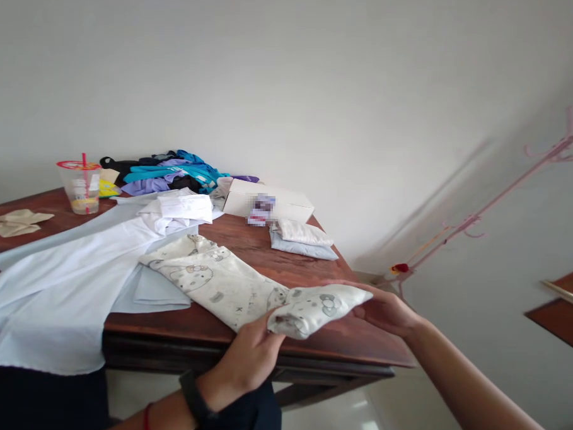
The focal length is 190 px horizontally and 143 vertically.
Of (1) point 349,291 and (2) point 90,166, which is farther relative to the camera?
(2) point 90,166

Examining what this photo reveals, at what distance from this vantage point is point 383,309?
1.174ft

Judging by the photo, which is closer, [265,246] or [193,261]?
[193,261]

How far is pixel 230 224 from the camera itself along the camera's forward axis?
668mm

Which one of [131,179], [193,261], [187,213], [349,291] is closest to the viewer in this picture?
[349,291]

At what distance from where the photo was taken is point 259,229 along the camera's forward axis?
2.363 ft

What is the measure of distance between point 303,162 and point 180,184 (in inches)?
28.80

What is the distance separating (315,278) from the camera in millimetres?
546

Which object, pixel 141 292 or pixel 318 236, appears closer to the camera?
pixel 141 292

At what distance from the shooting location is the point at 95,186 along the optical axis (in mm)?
443

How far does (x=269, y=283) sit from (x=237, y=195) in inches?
16.35

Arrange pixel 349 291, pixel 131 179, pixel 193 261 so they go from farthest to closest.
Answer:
pixel 131 179 > pixel 193 261 > pixel 349 291

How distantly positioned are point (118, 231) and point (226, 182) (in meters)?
0.49

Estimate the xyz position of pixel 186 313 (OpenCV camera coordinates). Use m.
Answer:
(-0.176, 0.230, 0.325)

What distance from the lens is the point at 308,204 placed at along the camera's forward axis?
79.4 cm

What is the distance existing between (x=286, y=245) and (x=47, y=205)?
0.73m

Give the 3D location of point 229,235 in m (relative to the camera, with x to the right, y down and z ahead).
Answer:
(-0.180, 0.088, 0.598)

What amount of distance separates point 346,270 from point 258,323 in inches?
16.20

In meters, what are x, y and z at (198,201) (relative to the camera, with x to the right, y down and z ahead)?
(-0.301, -0.059, 0.621)

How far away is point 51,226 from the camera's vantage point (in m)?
0.39

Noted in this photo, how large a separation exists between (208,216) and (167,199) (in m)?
0.14

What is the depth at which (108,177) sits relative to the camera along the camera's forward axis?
583 mm

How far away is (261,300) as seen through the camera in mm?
374
